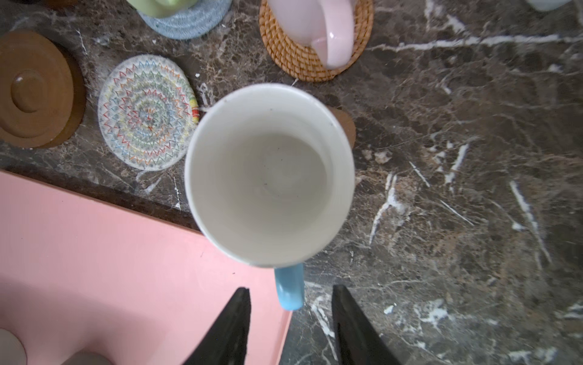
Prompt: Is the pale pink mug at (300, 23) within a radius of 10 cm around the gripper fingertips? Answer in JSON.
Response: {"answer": false}

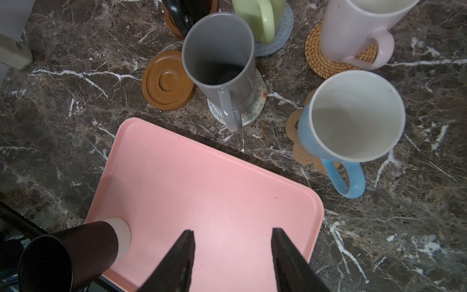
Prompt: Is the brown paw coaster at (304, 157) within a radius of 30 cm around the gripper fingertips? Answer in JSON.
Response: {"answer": true}

